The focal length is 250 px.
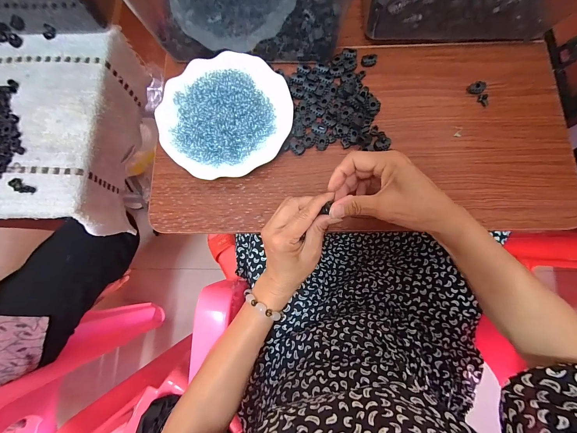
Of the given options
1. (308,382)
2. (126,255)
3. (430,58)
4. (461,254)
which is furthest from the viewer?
(126,255)

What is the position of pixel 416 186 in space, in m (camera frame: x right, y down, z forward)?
(0.125, -0.029, 0.243)

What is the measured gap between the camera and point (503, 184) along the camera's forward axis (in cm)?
33.2

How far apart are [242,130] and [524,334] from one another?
39.8cm

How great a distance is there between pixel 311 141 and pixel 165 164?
21.3 centimetres

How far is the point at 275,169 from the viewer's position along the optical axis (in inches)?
14.03

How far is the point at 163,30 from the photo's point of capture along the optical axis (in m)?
0.349

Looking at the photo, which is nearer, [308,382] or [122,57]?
[308,382]

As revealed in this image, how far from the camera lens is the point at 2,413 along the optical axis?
36.5 cm

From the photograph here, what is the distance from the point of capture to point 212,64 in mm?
361

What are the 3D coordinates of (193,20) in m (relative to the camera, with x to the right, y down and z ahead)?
(-0.140, -0.291, 0.369)

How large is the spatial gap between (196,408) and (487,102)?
0.550 metres

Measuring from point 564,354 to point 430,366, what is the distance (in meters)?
0.142

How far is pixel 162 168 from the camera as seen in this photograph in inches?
14.11

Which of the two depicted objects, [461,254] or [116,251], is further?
[116,251]

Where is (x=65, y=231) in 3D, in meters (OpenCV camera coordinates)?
(-0.418, 0.028, 0.466)

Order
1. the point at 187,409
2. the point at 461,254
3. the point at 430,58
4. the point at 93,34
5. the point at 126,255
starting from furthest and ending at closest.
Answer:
1. the point at 126,255
2. the point at 93,34
3. the point at 430,58
4. the point at 187,409
5. the point at 461,254

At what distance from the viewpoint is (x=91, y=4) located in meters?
0.401

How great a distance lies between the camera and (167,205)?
1.145 ft

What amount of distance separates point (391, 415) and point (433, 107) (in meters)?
0.383

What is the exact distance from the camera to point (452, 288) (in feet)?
1.350

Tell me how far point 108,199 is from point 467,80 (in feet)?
2.042

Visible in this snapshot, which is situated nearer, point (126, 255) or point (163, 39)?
point (163, 39)
